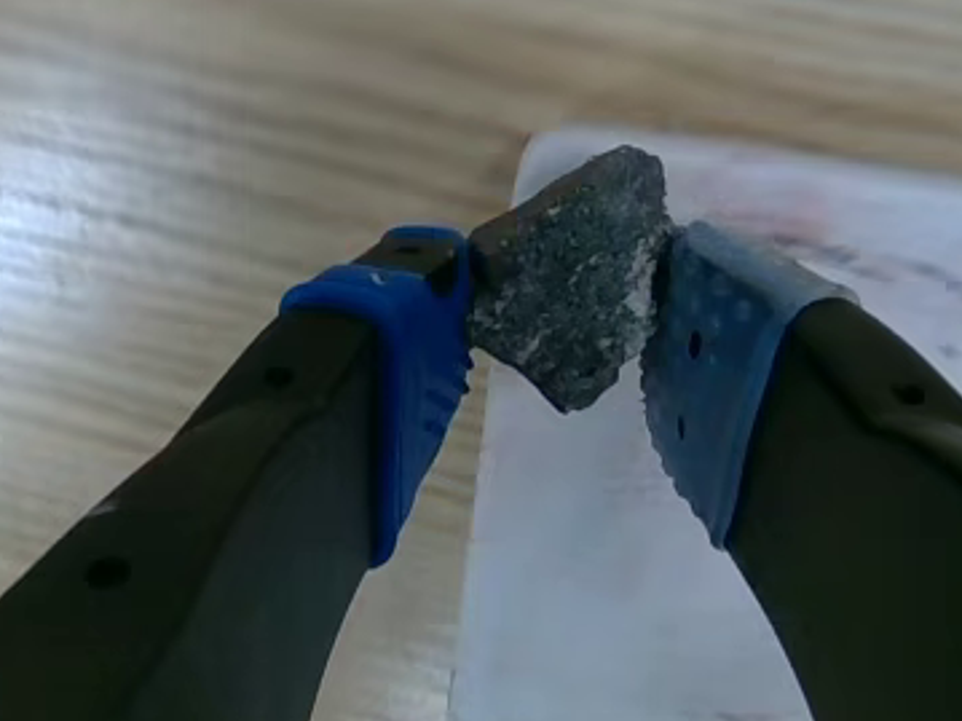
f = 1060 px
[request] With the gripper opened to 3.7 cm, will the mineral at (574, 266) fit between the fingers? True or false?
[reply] true
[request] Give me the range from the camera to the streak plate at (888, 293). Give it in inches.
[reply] around 5.2 in
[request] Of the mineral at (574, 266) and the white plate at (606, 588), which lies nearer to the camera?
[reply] the mineral
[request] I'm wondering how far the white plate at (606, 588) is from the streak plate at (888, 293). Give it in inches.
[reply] around 2.2 in
